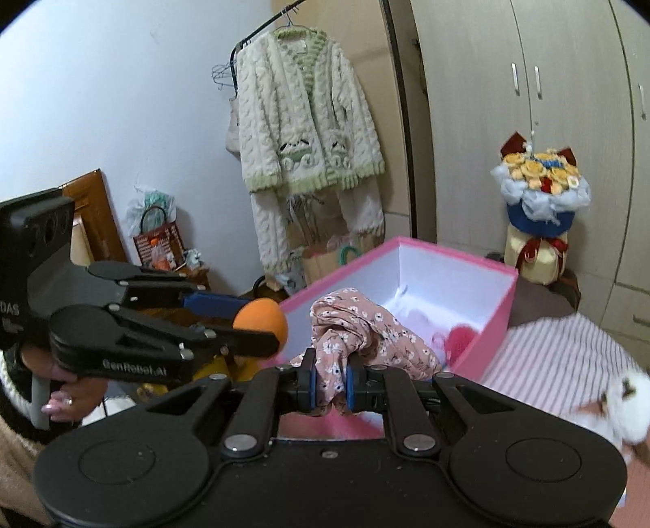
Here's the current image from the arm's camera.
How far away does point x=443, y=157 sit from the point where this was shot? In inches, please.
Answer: 35.5 in.
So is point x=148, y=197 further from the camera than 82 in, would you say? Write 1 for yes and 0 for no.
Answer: 0
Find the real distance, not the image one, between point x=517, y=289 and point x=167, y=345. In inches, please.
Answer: 21.5 in.
